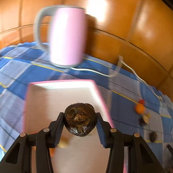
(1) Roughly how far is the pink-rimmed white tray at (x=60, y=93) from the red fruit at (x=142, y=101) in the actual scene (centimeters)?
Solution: Roughly 31.0 centimetres in a straight line.
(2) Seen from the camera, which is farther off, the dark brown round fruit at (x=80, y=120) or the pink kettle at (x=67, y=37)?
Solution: The pink kettle sits farther back.
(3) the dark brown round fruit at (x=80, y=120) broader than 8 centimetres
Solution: no
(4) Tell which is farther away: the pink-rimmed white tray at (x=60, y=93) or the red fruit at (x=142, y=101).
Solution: The red fruit, I'd say.
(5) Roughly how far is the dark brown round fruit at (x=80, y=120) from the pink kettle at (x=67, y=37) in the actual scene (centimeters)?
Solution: Best guess: 24.6 centimetres.
